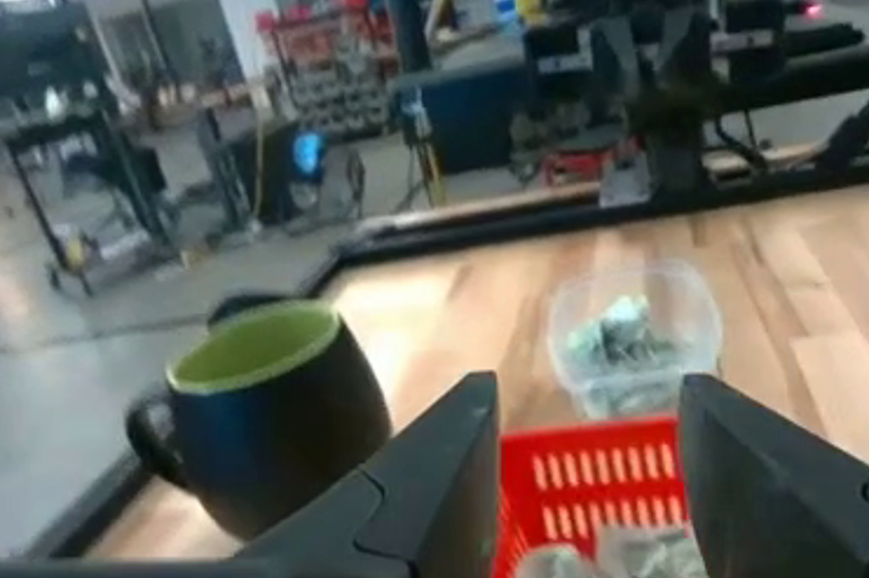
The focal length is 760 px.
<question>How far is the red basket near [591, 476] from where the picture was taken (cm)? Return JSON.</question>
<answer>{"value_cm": 31.3}</answer>
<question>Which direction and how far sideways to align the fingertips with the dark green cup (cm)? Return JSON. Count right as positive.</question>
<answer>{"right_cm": -12.2}</answer>
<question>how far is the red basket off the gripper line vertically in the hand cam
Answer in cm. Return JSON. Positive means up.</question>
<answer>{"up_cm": -13.0}</answer>
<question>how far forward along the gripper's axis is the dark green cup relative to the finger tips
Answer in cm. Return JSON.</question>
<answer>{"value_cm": 20.2}</answer>
